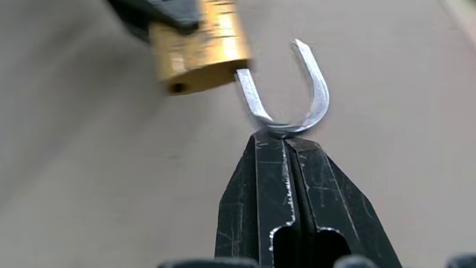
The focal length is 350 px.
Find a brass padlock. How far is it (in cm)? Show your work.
Location: (199, 61)
Edge pixels: (156, 58), (243, 32)
Size in pixels = √((243 - 156)² + (58 - 32)²) = 91 px
Real size ≈ 2.6 cm
Distance from the camera = focal length · real size / size in pixels = 350 · 2.6 / 91 = 10.0 cm
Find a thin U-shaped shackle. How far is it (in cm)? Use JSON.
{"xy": [281, 130], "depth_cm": 9.7}
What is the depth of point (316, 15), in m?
0.258
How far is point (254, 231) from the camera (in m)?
0.062
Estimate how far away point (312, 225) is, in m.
0.063
